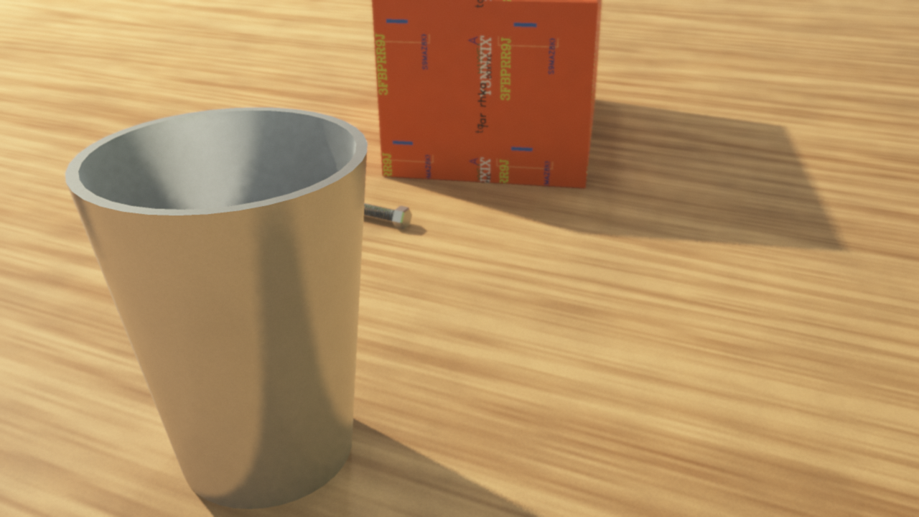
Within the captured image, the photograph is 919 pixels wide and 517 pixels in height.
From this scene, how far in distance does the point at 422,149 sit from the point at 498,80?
5.6 cm

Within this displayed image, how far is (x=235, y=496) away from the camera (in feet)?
0.765

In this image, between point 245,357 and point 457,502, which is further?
point 457,502

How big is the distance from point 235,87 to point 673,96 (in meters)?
0.312

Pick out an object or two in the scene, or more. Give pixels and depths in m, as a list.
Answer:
- cup [237, 287]: 0.192 m

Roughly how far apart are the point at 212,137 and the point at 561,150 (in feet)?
0.724

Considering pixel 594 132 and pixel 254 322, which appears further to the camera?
pixel 594 132

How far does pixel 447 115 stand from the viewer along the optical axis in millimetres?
426

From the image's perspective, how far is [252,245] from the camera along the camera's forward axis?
18.7 cm

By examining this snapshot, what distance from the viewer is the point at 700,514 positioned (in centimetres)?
23.2

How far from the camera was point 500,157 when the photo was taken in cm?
43.2

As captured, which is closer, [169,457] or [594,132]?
[169,457]

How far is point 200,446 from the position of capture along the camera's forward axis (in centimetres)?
22.3

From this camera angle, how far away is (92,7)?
85.7 centimetres

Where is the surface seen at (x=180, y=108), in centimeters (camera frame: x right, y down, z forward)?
(-18.9, -10.2, 55.9)

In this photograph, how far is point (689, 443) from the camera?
0.258 metres

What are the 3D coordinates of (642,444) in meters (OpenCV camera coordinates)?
(0.057, 0.058, 0.258)
